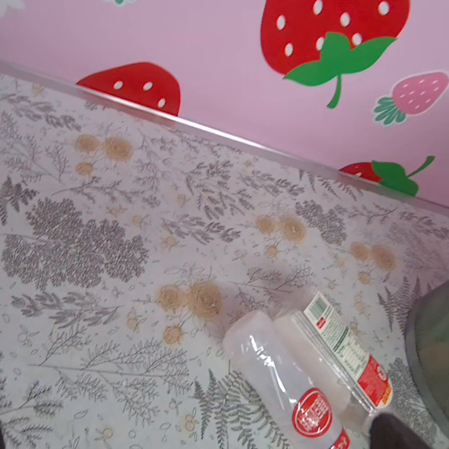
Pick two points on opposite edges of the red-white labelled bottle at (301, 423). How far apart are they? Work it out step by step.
Actual size ≈ 5.0 cm
Edges: (285, 435), (329, 404)
Apparent size = √((329 − 285)² + (435 − 404)²) = 54 px
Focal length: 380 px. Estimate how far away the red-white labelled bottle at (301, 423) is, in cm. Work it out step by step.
Depth = focal length × actual size / apparent size = 380 × 5.0 / 54 = 35.2 cm
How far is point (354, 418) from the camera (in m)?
0.386
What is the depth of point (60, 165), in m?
0.468
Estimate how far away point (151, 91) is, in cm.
55.9
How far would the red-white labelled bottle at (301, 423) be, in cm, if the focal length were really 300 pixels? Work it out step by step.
Depth = focal length × actual size / apparent size = 300 × 5.0 / 54 = 27.8 cm
